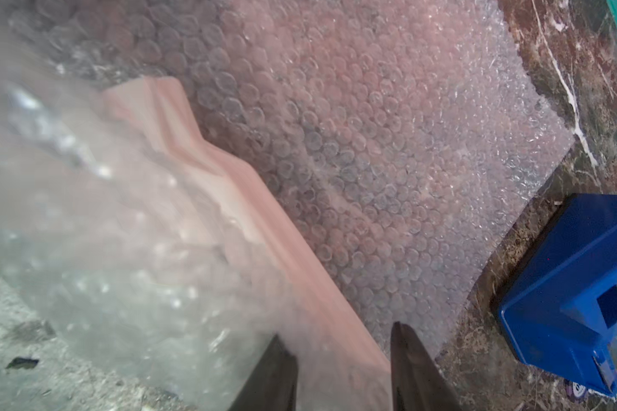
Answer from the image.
Before approaching the flat bubble wrap sheet seen at 379,93, the arm must first move 2.1 centimetres right and 5.3 centimetres up.
Seen from the camera, the blue tape dispenser seen at 579,282 lies at a depth of 20.8 centimetres.
Laterally, the blue tape dispenser seen at 579,282 lies away from the gripper tips by 17.2 centimetres right.
